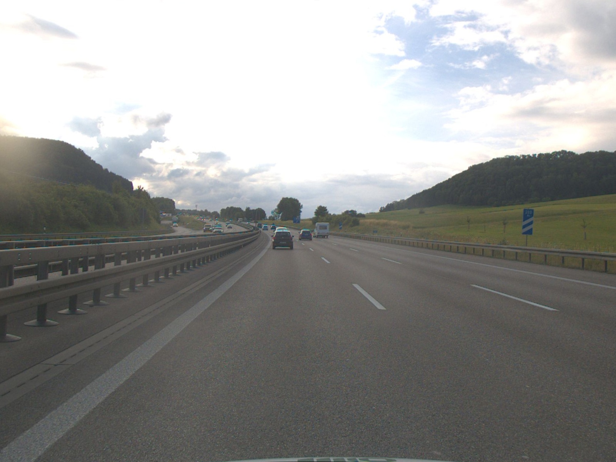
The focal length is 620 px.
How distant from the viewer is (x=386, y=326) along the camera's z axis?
10495 millimetres

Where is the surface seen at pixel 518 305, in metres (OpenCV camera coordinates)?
(4.68, 1.57, 13.81)

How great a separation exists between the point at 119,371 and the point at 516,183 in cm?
3390

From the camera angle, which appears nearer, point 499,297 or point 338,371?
point 338,371

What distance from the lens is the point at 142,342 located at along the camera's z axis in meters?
8.82

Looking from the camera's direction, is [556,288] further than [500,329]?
Yes

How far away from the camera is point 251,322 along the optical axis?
35.5 feet

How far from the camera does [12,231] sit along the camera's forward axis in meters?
60.0

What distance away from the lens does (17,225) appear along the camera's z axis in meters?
62.0

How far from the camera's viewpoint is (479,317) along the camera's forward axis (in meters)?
11.8

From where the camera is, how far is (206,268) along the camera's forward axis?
85.2ft

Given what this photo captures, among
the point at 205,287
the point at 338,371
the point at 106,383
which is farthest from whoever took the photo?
the point at 205,287

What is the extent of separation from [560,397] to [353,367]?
7.47 ft

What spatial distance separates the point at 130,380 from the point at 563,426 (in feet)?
13.9

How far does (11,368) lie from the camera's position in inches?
274

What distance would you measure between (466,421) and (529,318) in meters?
7.09

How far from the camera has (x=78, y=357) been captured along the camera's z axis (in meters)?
7.69

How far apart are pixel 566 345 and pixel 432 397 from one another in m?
3.83

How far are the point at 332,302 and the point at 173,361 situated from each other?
269 inches

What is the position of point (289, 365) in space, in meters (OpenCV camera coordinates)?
(-0.22, 1.53, 7.38)

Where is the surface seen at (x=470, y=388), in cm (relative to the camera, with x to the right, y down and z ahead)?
(165, 153, 631)

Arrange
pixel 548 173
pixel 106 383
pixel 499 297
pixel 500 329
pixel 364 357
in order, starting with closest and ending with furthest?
pixel 106 383 < pixel 364 357 < pixel 500 329 < pixel 499 297 < pixel 548 173

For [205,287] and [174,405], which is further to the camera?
[205,287]
